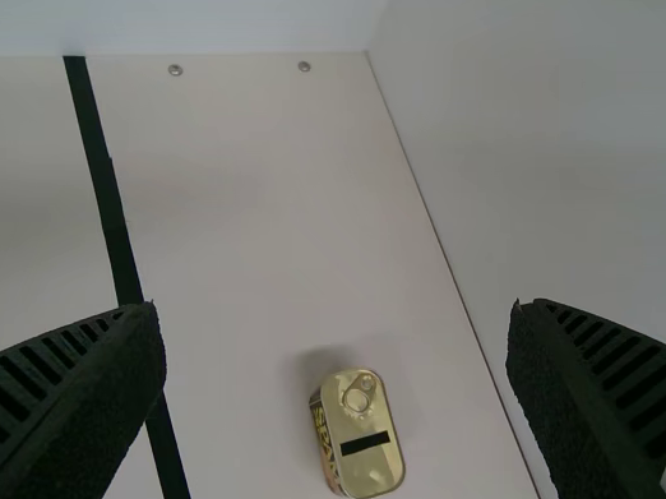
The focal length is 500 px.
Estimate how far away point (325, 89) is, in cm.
56.8
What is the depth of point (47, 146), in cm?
43.7
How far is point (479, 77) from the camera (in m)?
0.454
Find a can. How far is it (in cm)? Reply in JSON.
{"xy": [361, 454], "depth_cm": 39.7}
